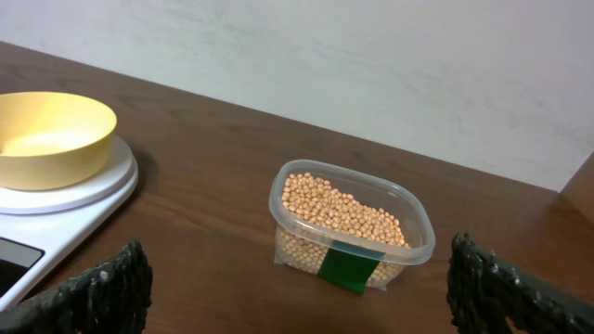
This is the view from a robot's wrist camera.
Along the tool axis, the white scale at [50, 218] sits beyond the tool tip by fourteen centimetres.
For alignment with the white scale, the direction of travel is left.
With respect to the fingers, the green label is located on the right.
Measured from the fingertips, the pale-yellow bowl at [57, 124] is thirty-three centimetres away.
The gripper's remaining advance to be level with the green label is fourteen centimetres.
